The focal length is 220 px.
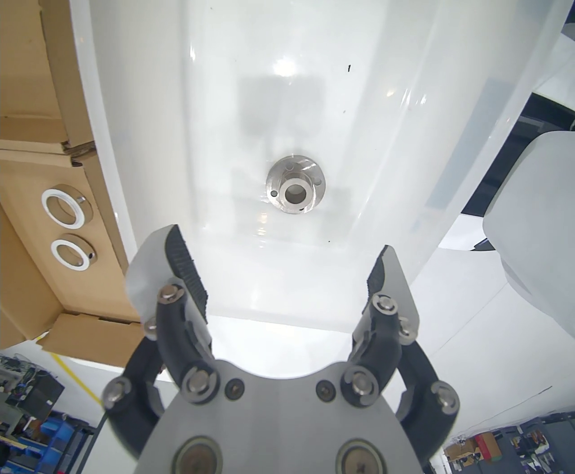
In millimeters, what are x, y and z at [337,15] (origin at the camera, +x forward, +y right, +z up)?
(138, 39, 156)

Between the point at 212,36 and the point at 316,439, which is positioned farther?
the point at 212,36

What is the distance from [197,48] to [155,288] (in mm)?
174

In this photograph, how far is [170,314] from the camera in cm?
7.6

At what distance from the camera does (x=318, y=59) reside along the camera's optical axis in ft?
0.502

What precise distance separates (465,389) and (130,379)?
3363 mm

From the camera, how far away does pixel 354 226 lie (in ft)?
0.769

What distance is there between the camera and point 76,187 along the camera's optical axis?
0.218 meters

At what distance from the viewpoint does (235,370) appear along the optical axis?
0.207 ft

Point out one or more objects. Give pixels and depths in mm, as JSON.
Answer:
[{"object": "round metal flange hub", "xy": [295, 184], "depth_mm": 184}]

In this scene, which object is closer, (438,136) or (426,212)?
(438,136)

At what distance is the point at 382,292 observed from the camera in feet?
0.303

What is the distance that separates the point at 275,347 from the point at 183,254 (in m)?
0.339

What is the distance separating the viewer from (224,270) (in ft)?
0.909

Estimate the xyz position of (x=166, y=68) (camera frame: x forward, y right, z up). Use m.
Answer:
(0.157, -0.088, 0.133)

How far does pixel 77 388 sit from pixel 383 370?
3944mm

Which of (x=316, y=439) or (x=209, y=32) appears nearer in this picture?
(x=316, y=439)

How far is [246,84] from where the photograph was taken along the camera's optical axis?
163 millimetres
